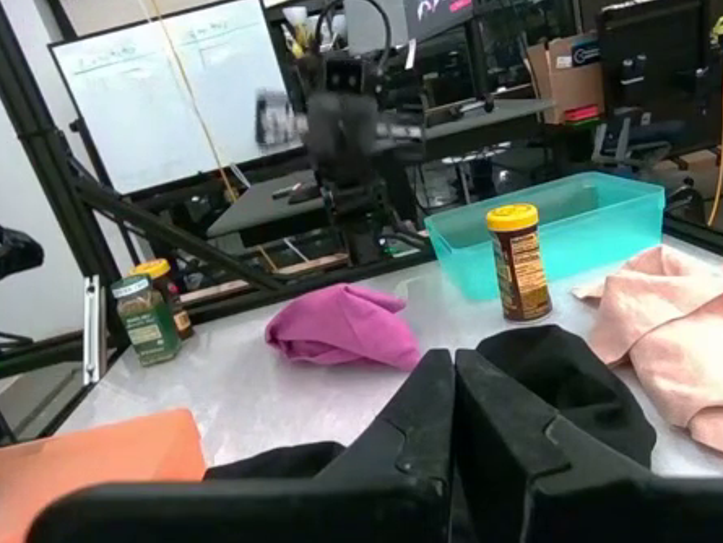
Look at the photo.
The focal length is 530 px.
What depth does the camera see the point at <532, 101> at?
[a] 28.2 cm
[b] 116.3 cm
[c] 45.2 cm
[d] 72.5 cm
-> b
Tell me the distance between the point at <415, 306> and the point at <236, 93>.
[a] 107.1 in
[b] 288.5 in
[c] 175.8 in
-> a
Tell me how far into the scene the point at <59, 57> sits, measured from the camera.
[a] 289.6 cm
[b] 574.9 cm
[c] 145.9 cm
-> a
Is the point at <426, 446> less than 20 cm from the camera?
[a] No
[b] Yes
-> b
